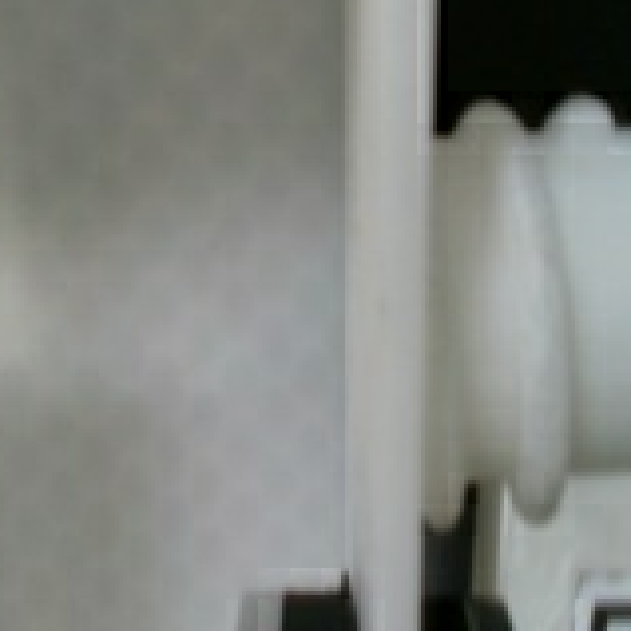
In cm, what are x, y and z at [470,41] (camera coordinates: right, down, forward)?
(2.1, -2.1, 8.7)

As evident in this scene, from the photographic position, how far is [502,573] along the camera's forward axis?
0.092 metres

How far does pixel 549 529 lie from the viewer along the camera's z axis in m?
0.090

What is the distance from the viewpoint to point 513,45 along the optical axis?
3.42 inches

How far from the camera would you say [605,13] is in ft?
0.283

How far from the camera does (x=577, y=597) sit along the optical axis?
0.093 meters

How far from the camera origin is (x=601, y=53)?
0.087 m

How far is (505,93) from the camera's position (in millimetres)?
88

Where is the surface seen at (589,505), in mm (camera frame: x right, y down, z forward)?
(39, 15, 90)

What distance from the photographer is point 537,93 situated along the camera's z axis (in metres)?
0.088

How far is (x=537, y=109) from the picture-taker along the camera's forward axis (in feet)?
0.293
